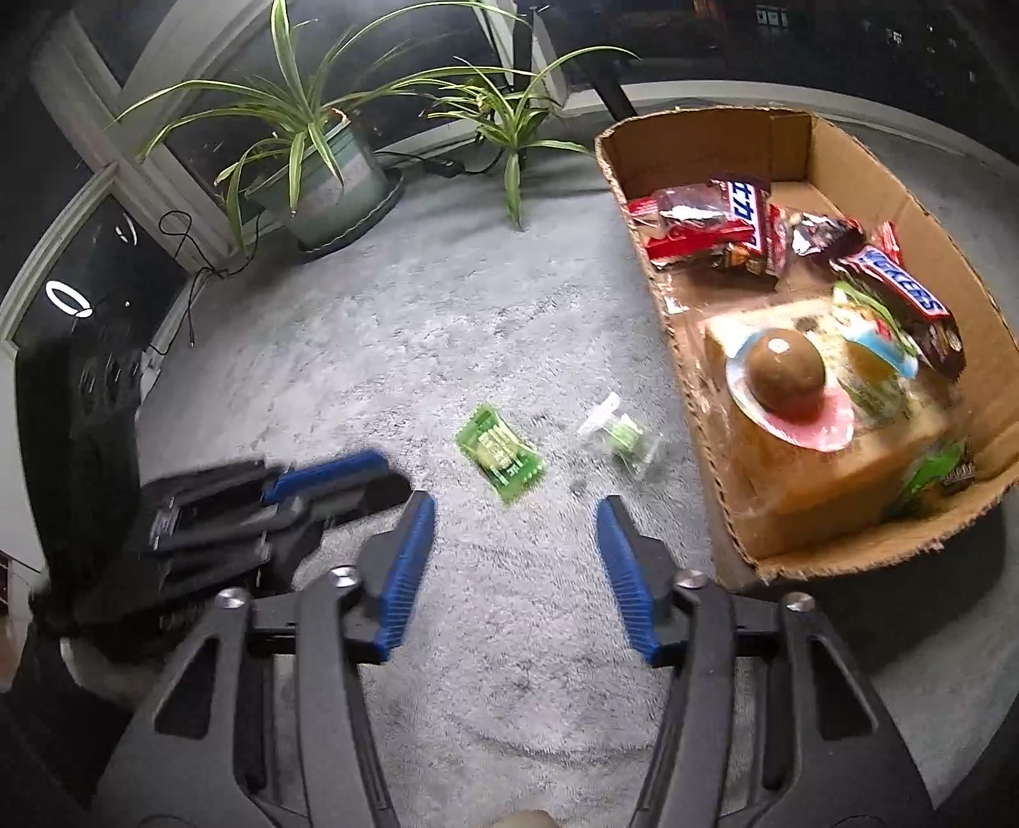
* **the green packet width, estimated:** 24 mm
* **Euclidean distance the box seen at [688, 395] to the green packet seen at [500, 454]:** 102 mm
* **camera-to-box distance:** 106 mm
